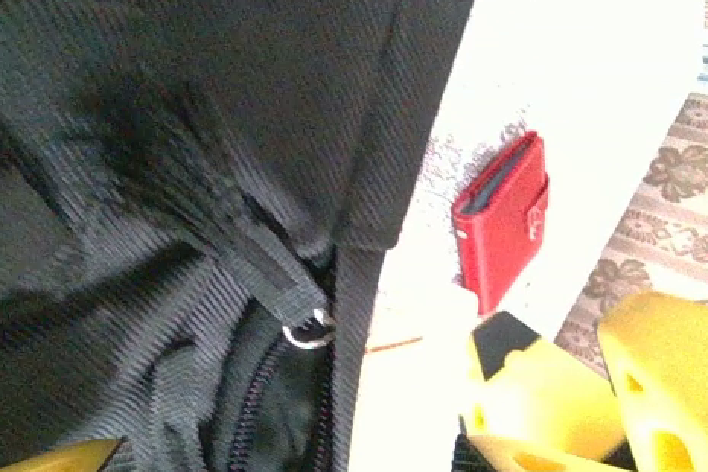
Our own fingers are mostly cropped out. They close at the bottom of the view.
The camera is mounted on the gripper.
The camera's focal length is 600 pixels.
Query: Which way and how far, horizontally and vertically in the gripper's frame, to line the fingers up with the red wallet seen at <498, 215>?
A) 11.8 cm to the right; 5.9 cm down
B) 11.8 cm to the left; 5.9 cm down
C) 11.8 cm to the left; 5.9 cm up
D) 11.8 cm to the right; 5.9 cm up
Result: A)
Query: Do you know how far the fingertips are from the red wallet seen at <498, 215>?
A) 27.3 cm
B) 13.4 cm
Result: A)
